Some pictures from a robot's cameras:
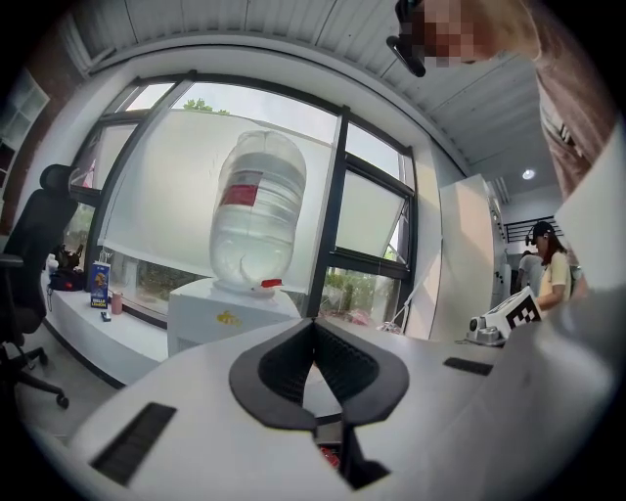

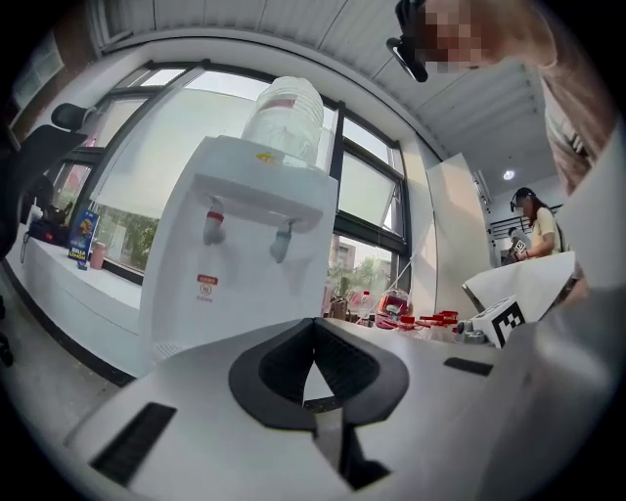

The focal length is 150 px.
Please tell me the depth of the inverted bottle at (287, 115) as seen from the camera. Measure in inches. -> approximately 12.8 inches
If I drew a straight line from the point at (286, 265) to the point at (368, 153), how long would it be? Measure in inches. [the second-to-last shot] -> approximately 58.4 inches
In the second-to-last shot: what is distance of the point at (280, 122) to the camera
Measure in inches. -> approximately 39.5 inches
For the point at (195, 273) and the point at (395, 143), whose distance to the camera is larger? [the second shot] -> the point at (395, 143)
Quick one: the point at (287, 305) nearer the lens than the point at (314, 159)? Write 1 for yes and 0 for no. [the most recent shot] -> 1
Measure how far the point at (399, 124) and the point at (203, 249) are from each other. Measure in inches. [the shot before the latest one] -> approximately 83.5 inches
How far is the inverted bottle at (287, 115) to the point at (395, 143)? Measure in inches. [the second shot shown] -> approximately 81.6 inches
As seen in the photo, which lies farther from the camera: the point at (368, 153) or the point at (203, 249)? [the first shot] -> the point at (368, 153)
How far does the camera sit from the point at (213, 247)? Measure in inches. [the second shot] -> approximately 8.7 inches
